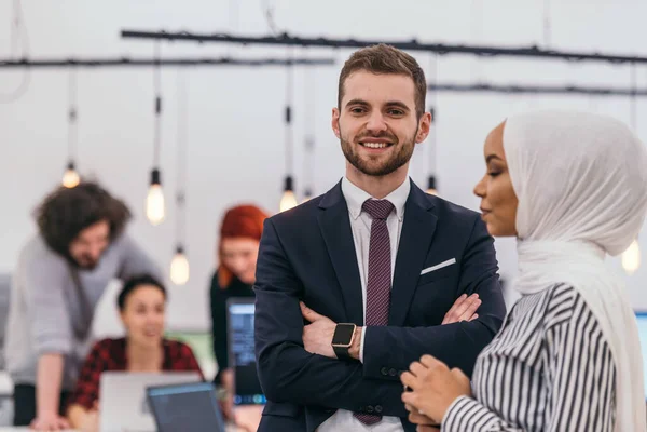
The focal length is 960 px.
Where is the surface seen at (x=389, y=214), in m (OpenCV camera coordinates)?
(0.16, 0.00, 2.31)

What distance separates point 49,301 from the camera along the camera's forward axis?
5.60 m

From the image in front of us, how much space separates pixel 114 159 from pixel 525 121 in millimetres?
8214

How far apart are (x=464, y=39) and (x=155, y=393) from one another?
6365mm

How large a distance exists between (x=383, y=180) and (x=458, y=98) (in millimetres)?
7798

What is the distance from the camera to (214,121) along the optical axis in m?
9.73

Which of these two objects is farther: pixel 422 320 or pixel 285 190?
pixel 285 190

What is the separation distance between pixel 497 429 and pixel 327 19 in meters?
8.17

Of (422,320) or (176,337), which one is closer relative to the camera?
(422,320)

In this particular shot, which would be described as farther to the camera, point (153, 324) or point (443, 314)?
point (153, 324)

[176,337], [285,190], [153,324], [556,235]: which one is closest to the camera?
[556,235]

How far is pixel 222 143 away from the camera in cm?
975

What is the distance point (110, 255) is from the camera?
6.12 meters

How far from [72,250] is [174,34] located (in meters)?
1.53

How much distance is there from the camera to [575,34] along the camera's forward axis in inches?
381

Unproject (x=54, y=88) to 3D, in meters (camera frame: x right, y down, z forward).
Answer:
(-2.67, -1.27, 9.55)

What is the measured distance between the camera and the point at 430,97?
9586mm

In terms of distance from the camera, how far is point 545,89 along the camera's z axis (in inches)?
360

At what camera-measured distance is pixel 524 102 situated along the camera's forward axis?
32.6 ft

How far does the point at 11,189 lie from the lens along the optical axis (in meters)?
9.59

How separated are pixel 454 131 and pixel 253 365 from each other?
5.78m

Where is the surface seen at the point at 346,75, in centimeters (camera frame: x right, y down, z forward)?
(6, -34, 230)

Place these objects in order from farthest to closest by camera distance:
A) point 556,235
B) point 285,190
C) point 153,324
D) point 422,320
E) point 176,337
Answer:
1. point 176,337
2. point 285,190
3. point 153,324
4. point 422,320
5. point 556,235
